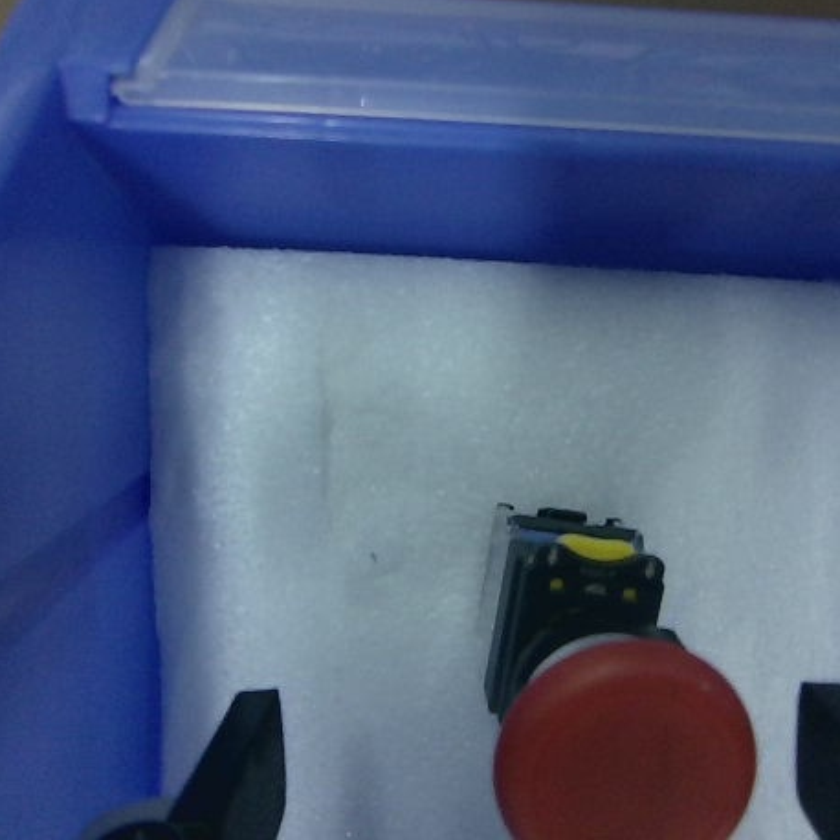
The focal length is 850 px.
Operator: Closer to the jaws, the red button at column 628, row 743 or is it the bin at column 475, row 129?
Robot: the red button
